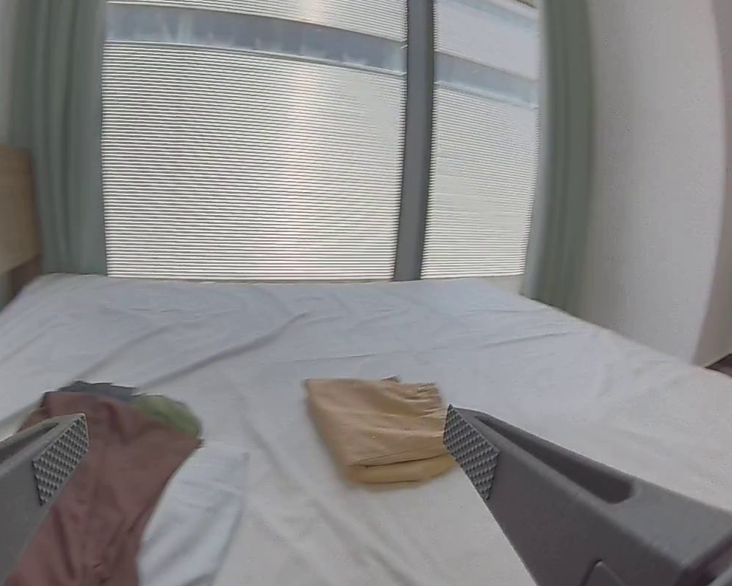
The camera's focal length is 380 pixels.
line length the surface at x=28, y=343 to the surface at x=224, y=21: 141.2 centimeters
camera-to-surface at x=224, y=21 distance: 124.6 centimeters
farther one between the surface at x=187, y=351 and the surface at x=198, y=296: the surface at x=198, y=296
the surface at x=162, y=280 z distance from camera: 128.9 centimeters
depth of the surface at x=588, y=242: 216.6 centimeters
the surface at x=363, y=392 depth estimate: 72.1 centimeters
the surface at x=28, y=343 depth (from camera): 64.6 centimeters
